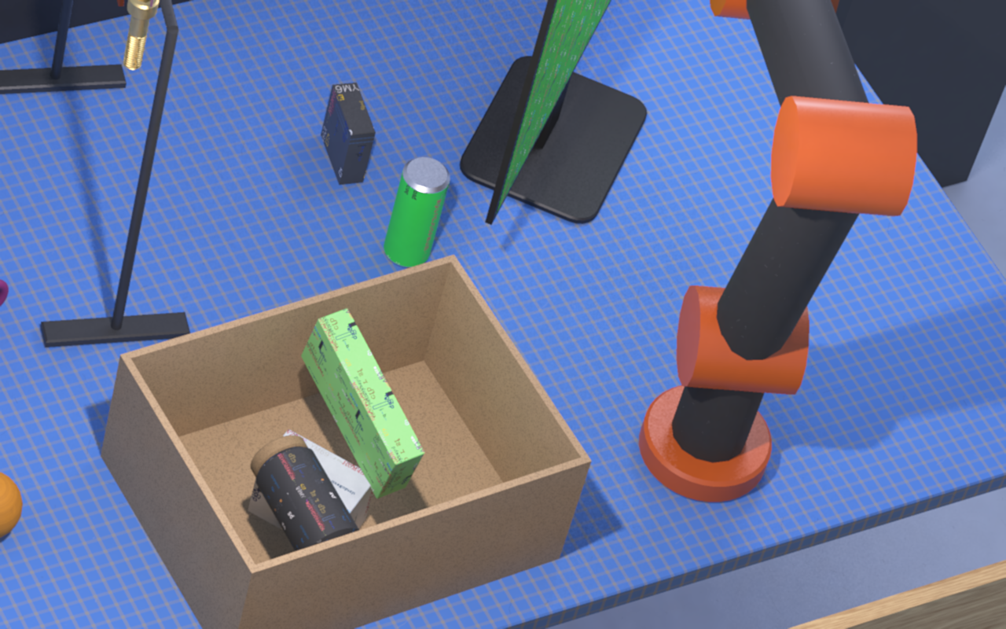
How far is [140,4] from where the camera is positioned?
4389 mm

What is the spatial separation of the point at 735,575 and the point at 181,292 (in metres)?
1.31

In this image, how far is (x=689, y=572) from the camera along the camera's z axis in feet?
15.11

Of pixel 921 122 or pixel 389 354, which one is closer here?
pixel 389 354

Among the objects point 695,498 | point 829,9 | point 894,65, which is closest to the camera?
point 829,9

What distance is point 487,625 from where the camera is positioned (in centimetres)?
450.2

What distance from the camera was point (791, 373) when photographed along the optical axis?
4534 mm

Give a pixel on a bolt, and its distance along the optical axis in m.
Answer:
[137, 31], 4.422 m

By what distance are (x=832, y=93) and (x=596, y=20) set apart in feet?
2.22

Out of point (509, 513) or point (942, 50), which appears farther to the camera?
point (942, 50)

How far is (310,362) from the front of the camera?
452.4 cm

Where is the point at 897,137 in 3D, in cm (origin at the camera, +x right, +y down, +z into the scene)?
(38.4, -17.2, 417.5)

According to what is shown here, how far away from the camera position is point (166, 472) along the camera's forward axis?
4.40 metres

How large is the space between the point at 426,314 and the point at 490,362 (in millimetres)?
112

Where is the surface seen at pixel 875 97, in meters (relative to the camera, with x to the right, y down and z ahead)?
(0.444, -0.260, 5.123)

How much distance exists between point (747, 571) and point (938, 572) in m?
0.27

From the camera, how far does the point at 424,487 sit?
4.60 meters

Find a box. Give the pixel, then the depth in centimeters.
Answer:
(362, 403), 443.6 centimeters

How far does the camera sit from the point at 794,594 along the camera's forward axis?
18.949 feet
